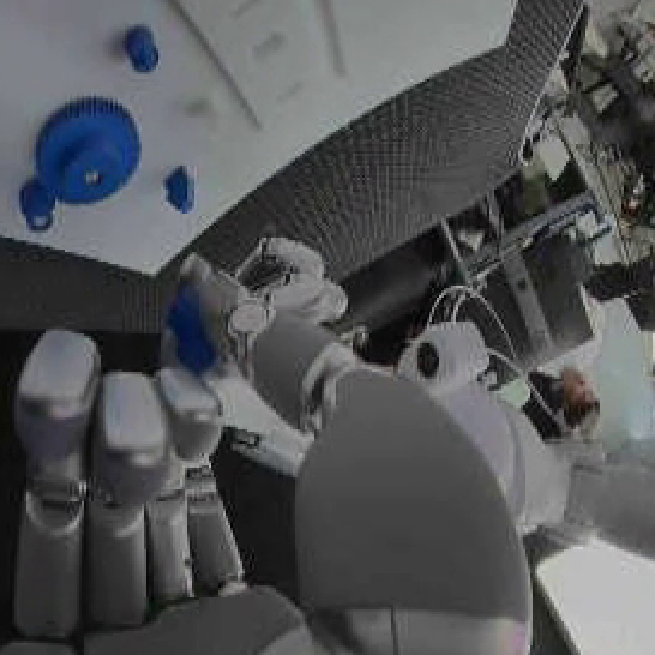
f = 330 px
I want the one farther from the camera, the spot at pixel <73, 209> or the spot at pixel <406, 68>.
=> The spot at pixel <406, 68>.
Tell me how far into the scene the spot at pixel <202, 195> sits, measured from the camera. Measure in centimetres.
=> 25.2 centimeters.
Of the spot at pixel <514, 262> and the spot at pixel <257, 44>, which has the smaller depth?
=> The spot at pixel <257, 44>.
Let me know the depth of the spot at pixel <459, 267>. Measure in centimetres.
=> 123.5 centimeters.
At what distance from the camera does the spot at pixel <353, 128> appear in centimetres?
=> 28.2 centimeters.
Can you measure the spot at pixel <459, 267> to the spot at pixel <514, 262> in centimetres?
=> 23.1 centimeters.
